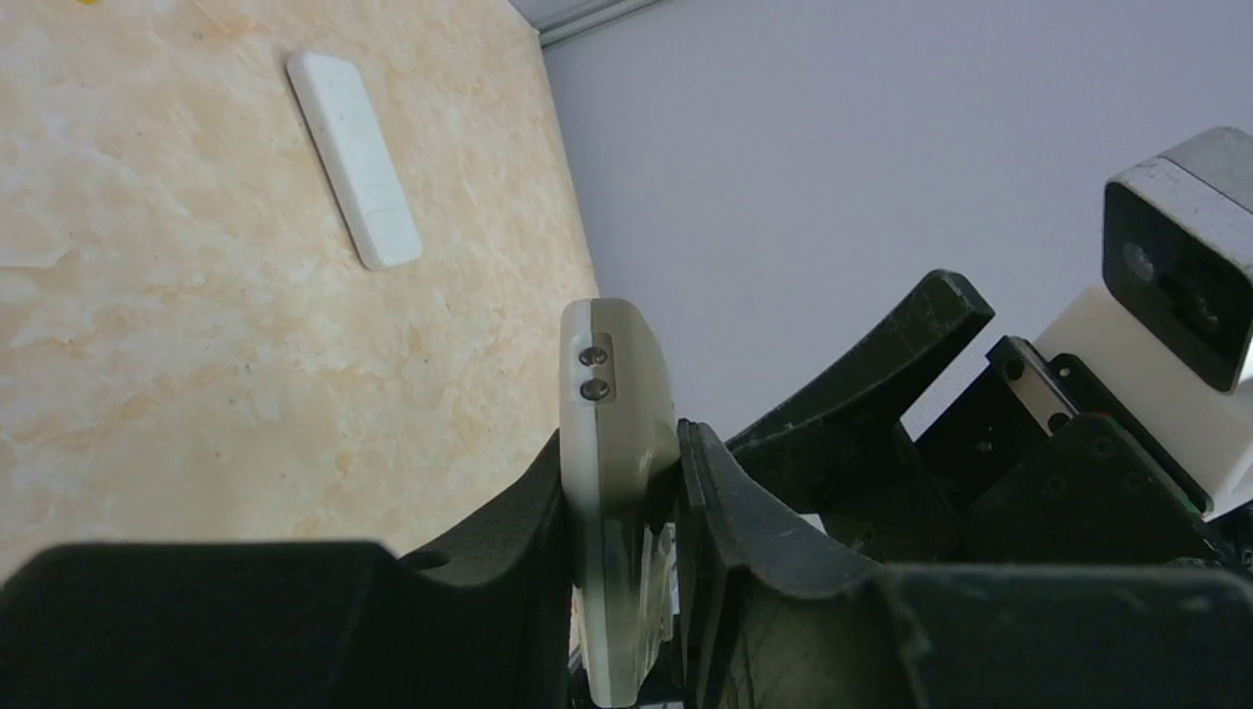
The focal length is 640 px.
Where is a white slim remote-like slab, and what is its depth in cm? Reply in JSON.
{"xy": [328, 84], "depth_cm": 38.4}
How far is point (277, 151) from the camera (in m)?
0.354
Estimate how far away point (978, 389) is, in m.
0.193
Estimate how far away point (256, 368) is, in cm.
30.9
